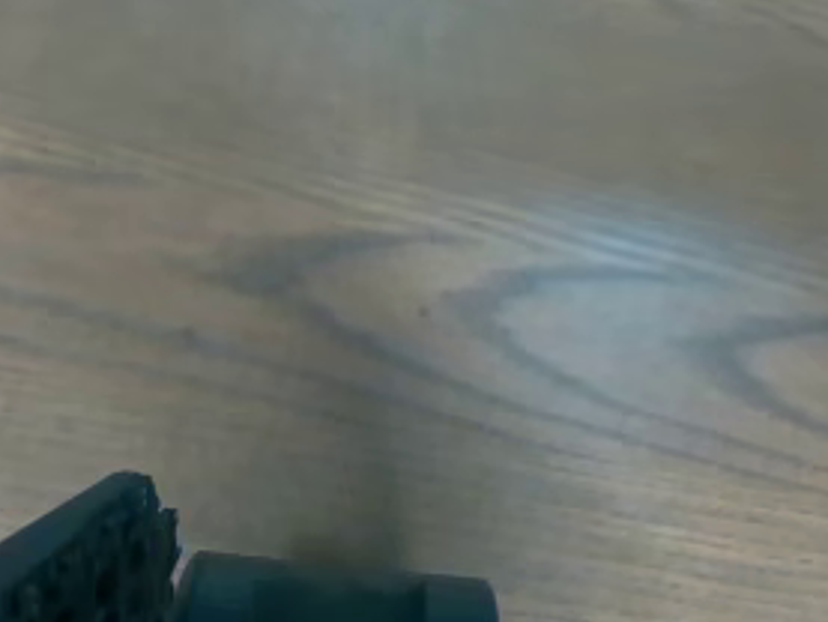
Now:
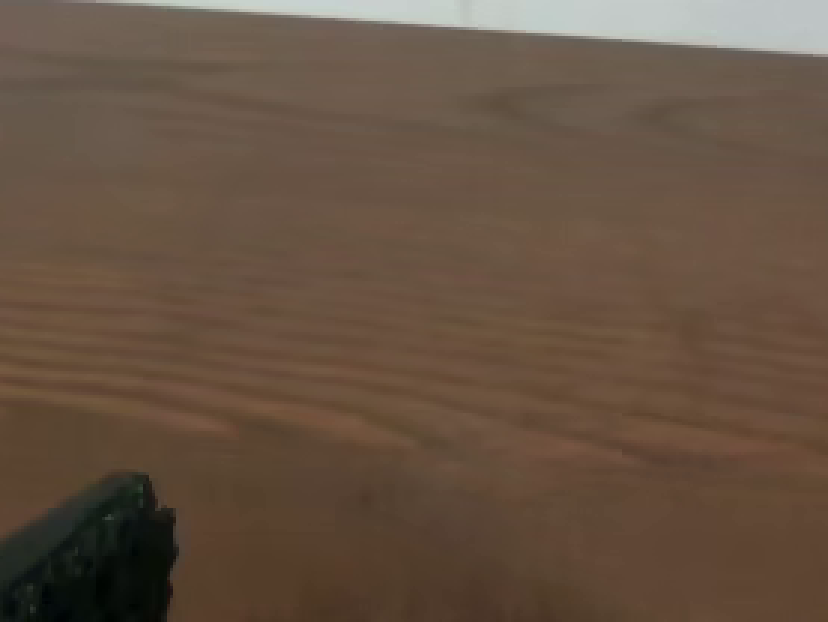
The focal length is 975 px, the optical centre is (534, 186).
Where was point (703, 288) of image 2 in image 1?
out of view
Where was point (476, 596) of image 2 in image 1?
[411, 25]
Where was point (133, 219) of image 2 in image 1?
out of view
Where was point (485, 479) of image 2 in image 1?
out of view
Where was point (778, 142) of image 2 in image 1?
out of view
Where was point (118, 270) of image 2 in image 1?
out of view
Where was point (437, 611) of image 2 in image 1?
[390, 28]
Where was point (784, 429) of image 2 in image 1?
out of view
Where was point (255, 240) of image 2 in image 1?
out of view
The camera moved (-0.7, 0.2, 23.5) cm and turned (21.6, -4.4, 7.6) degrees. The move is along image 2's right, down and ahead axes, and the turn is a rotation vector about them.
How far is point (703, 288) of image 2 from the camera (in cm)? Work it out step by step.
In image 1: out of view, so can't triangulate
Depth ≈ 39.5 cm
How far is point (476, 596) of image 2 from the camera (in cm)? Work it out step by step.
In image 1: (411, 25)
Lens distortion: small
With the camera's turn undone = (411, 25) rotated by (-21.6, 4.4, -7.6) degrees = (491, 409)
Disparity in y = 409 - 596 = -187 px
Pixels from centre = 409 - 186 = 223 px
Depth = (focal length * move down - pixels from centre * move ahead) / disparity = (975 * 0.2 - 223 * 23.5) / (-187) = (195 - 5240.5) / (-187) = -5045.5 / (-187) = 27.0 cm
